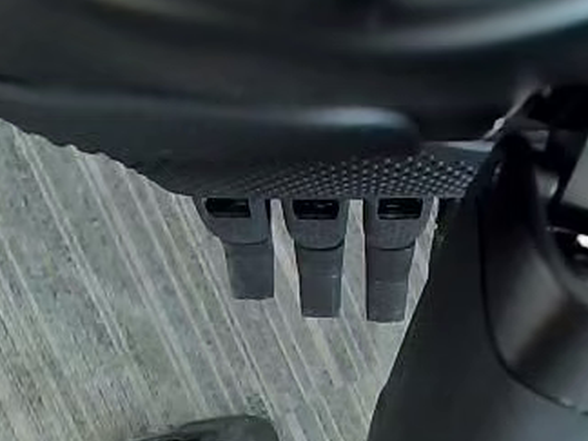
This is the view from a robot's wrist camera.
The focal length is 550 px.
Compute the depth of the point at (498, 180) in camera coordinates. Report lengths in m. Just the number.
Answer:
0.063
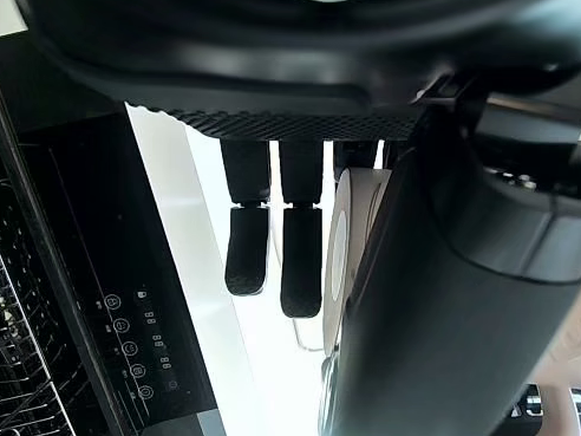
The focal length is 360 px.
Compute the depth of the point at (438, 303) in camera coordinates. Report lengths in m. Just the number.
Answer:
0.062
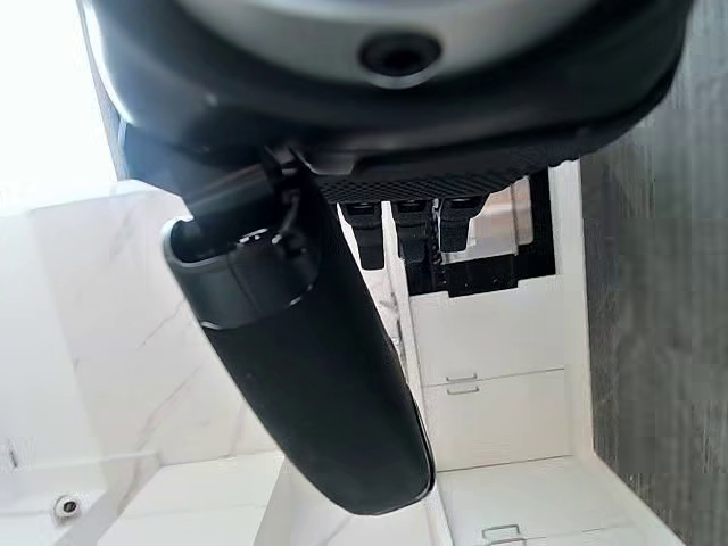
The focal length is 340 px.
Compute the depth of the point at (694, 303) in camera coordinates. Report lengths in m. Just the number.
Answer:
0.983
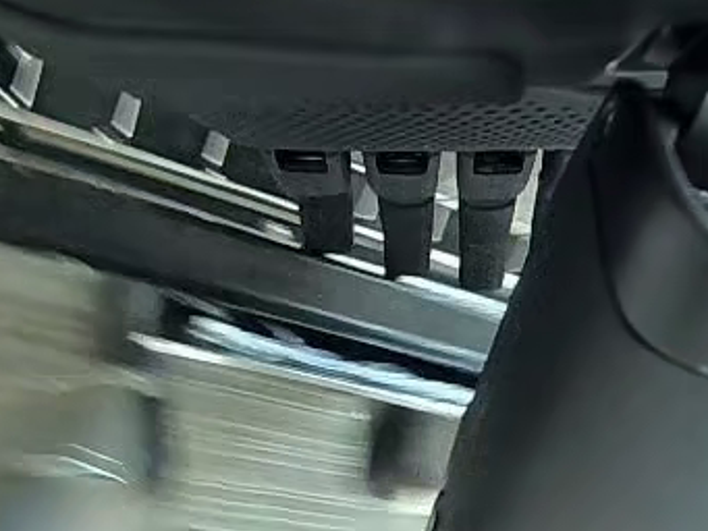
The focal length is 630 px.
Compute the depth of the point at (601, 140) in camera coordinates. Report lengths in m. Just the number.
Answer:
0.059
